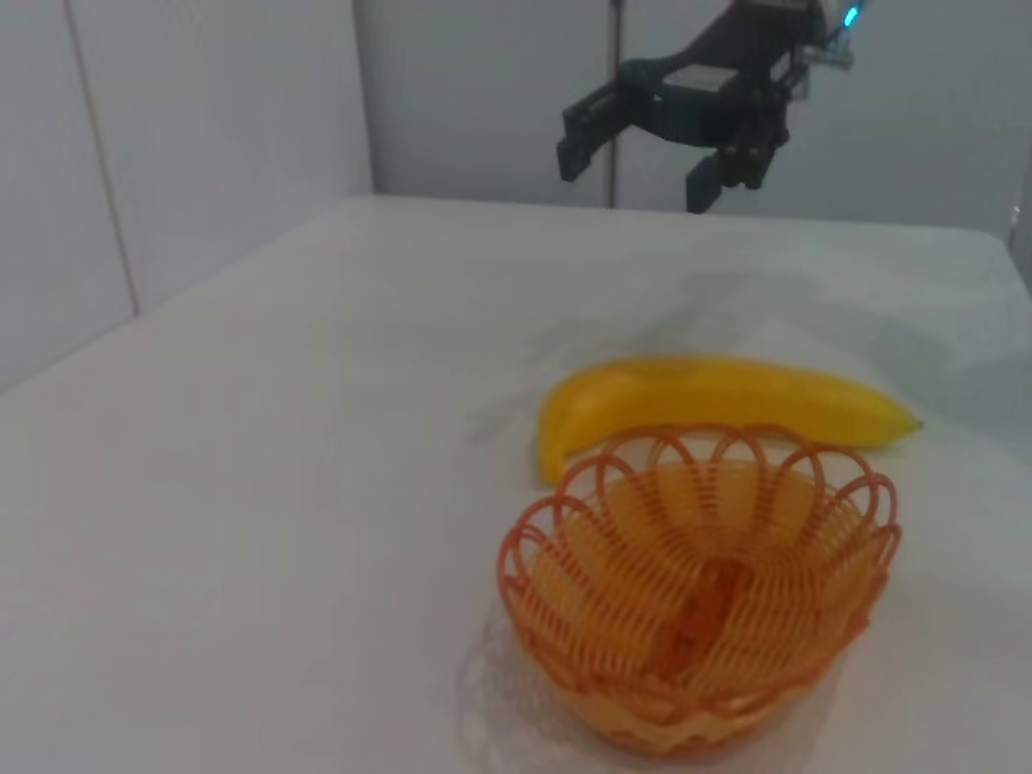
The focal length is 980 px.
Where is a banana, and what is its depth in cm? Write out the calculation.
Position in the image: (607, 399)
Opposite edges: (539, 427), (873, 389)
Size in pixels = sqrt((873 - 539)^2 + (427 - 389)^2) = 336 px
Actual size ≈ 16.6 cm
Depth = focal length * actual size / size in pixels = 980 * 16.6 / 336 = 48.4 cm
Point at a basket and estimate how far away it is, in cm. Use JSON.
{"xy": [686, 587], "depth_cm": 37.8}
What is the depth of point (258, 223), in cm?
79.7
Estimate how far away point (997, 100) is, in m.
0.790
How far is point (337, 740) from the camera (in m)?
0.328
